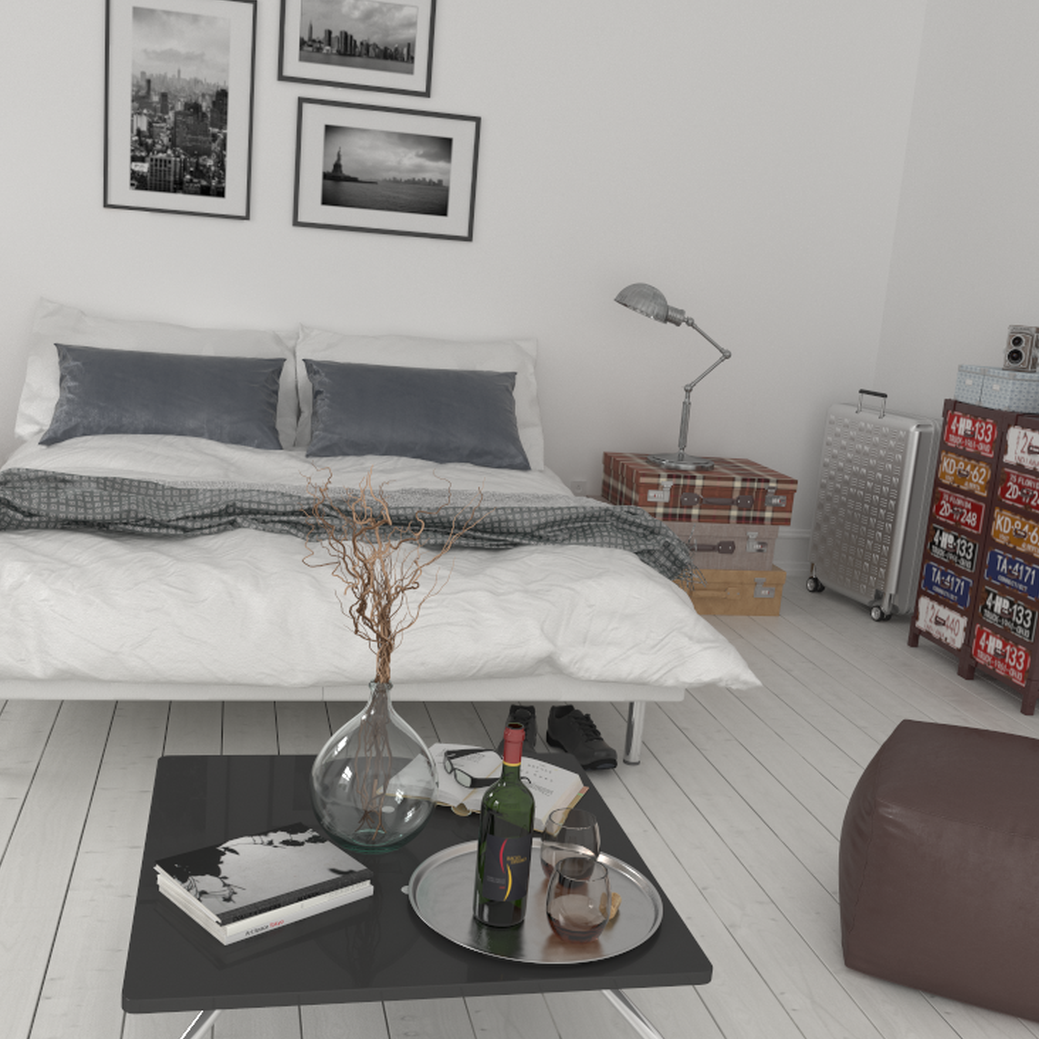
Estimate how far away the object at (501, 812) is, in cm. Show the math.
Edge pixels: (513, 722), (498, 927)
Actual size ≈ 30.6 cm
Apparent size = sqrt((513 - 498)^2 + (927 - 722)^2) = 206 px
Focal length ≈ 1260 px
Distance from the camera = focal length * actual size / apparent size = 1260 * 30.6 / 206 = 187.2 cm
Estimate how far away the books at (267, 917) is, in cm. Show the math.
Edge pixels: (158, 885), (374, 890)
Actual size ≈ 32.6 cm
Apparent size = sqrt((374 - 158)^2 + (890 - 885)^2) = 216 px
Distance from the camera = focal length * actual size / apparent size = 1260 * 32.6 / 216 = 190.2 cm
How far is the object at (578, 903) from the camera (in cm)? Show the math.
Edge pixels: (578, 855), (578, 941)
Actual size ≈ 12.7 cm
Apparent size = 941 - 855 = 86 px
Distance from the camera = focal length * actual size / apparent size = 1260 * 12.7 / 86 = 186.1 cm
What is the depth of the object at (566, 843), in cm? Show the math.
Edge pixels: (549, 816), (549, 878)
Actual size ≈ 10.0 cm
Apparent size = 878 - 816 = 62 px
Distance from the camera = focal length * actual size / apparent size = 1260 * 10.0 / 62 = 203.2 cm
